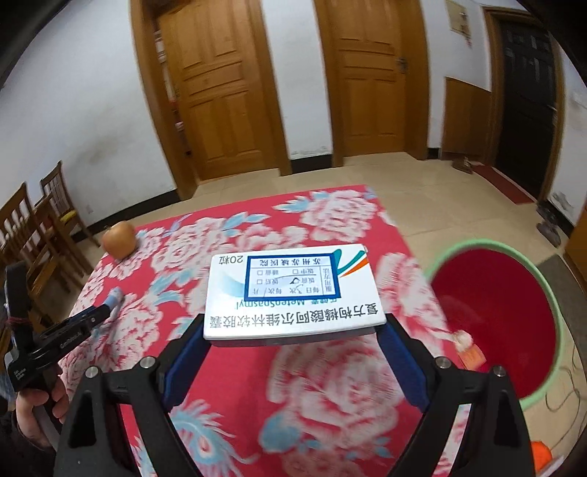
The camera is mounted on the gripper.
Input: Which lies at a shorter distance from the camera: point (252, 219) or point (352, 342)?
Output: point (352, 342)
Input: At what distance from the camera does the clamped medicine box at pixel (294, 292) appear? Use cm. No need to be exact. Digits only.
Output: 11
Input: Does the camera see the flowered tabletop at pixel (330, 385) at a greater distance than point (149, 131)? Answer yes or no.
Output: no
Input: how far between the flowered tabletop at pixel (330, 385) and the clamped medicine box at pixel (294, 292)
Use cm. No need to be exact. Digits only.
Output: 10
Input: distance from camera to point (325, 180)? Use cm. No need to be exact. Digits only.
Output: 162
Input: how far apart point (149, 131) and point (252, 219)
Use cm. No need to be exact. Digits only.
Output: 170
